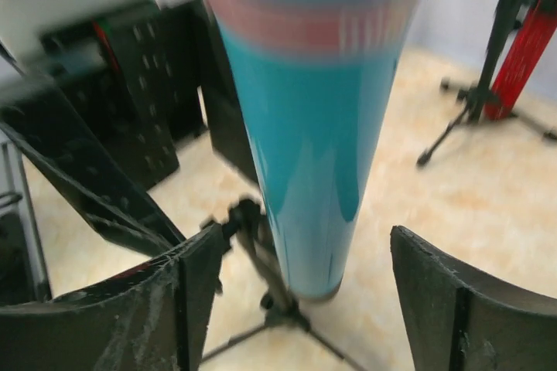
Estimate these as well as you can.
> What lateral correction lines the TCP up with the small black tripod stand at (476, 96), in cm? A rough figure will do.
22 right
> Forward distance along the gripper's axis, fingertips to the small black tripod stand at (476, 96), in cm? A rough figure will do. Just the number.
29
